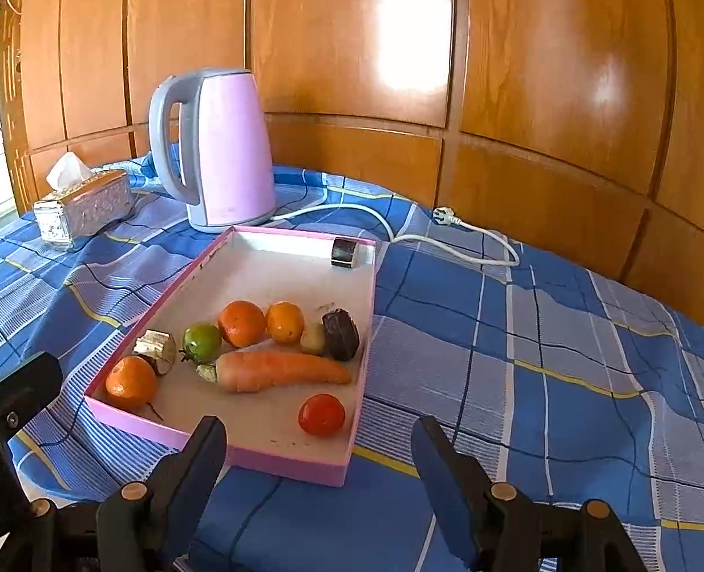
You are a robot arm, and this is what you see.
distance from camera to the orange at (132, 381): 7.9 inches
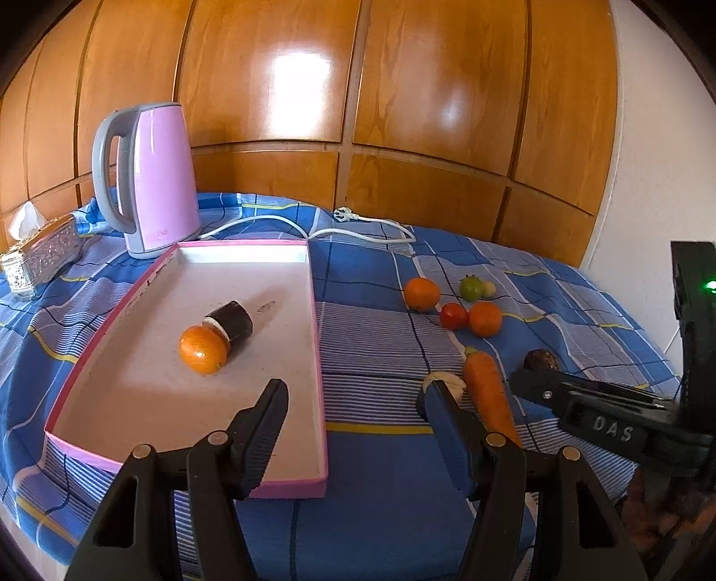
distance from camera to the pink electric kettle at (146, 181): 10.7 inches
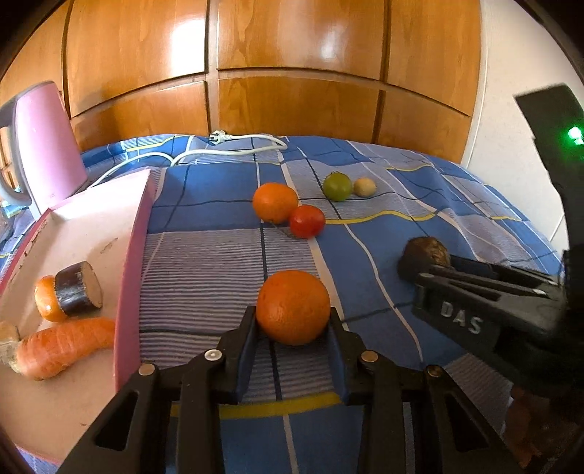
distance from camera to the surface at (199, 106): 14.3 inches
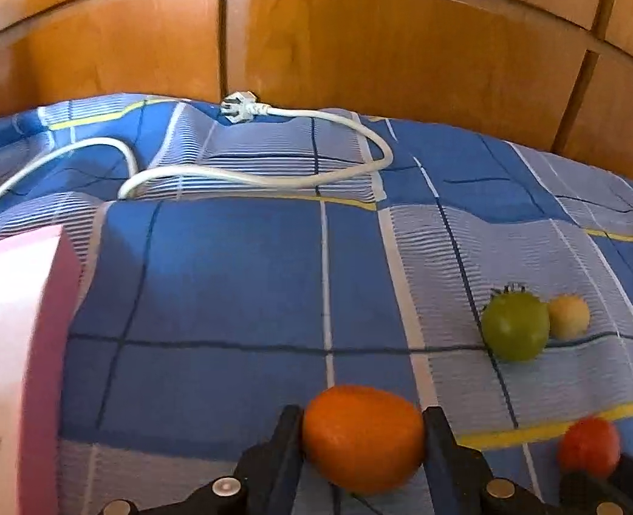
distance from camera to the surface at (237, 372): 5.7 inches
